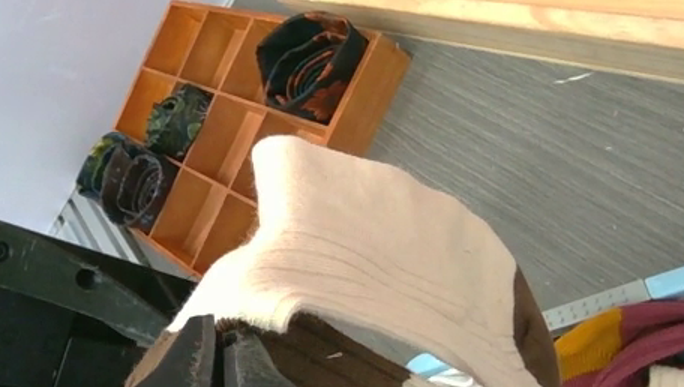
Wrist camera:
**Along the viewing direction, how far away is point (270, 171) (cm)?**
19

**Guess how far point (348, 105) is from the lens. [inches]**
22

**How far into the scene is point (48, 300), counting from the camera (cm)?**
22

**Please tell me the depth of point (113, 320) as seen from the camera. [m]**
0.22

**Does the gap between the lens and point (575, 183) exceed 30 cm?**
Yes

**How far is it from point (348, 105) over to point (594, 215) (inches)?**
8

